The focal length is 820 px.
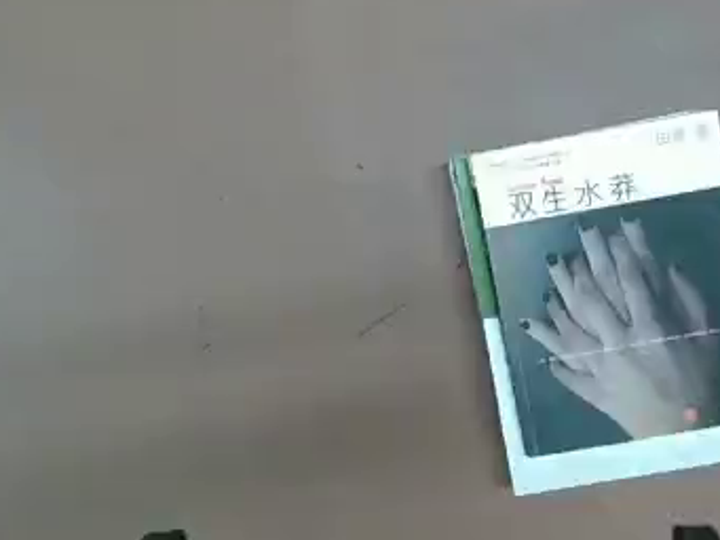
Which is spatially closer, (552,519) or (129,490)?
(552,519)

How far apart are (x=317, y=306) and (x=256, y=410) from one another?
8.9 cm

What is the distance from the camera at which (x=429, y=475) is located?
0.610m

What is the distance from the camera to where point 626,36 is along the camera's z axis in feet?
1.849

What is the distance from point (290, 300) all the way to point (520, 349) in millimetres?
174

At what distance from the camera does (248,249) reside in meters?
0.614

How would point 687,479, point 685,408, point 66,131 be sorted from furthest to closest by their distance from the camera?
1. point 66,131
2. point 687,479
3. point 685,408

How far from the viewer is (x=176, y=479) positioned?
636 mm

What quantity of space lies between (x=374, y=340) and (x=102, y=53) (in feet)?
0.936

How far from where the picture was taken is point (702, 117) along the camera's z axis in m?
0.500

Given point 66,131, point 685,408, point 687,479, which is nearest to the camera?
point 685,408

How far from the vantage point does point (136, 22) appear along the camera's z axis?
611 millimetres

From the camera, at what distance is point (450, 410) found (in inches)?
23.79

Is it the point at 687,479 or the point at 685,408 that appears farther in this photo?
the point at 687,479

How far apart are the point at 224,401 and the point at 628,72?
1.250 ft

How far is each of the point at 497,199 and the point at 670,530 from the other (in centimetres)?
28.6

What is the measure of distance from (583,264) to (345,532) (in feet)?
0.887

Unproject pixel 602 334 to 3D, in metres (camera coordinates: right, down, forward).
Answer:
(0.164, 0.044, 0.536)

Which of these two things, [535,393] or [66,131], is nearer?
[535,393]

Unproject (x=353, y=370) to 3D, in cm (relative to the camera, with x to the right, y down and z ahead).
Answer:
(-0.3, 7.4, 61.1)

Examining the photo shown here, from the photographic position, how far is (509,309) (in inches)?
21.48

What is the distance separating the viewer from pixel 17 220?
25.02 inches

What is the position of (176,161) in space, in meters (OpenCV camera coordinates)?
(-0.130, -0.079, 0.616)
